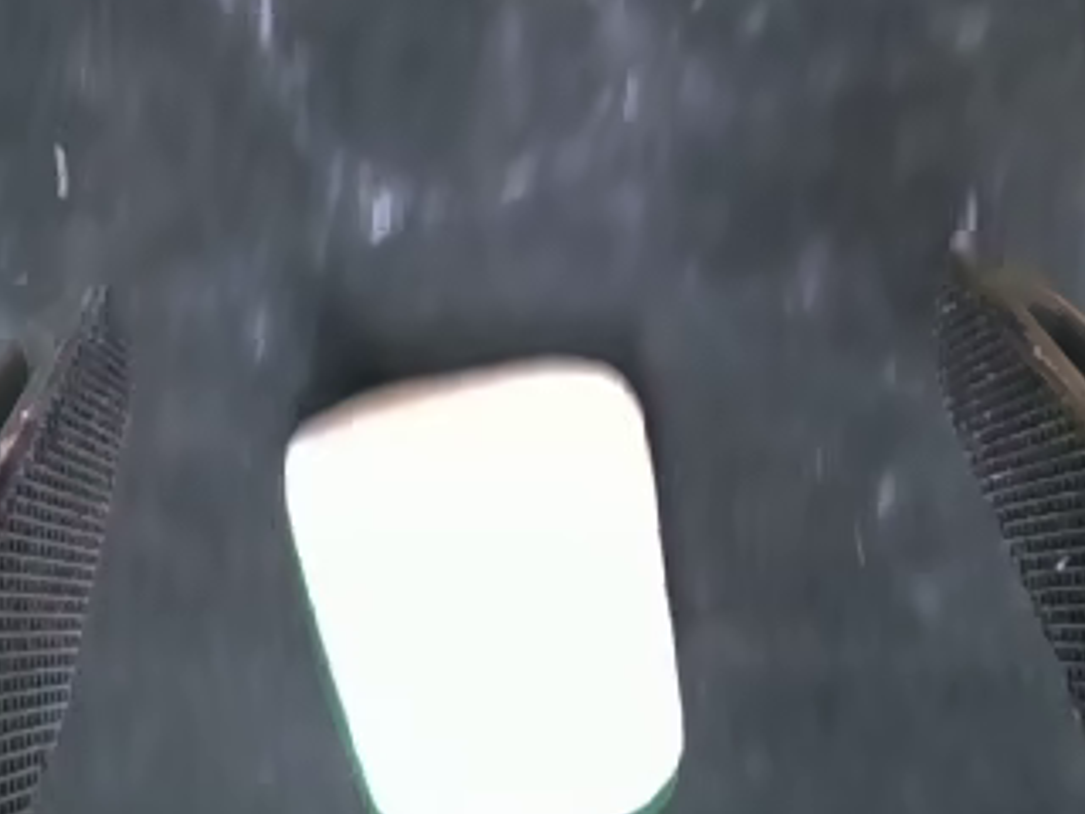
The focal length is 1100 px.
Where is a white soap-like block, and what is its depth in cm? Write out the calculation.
Position in the image: (472, 486)
Edge pixels: (322, 640), (662, 579)
Size in the image = sqrt((662 - 322)**2 + (640 - 579)**2) = 345 px
True size ~ 6.2 cm
Depth = focal length * true size / size in the image = 1100 * 6.2 / 345 = 19.8 cm
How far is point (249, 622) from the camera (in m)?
0.206
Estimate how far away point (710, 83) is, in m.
0.175
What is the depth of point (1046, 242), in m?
0.193
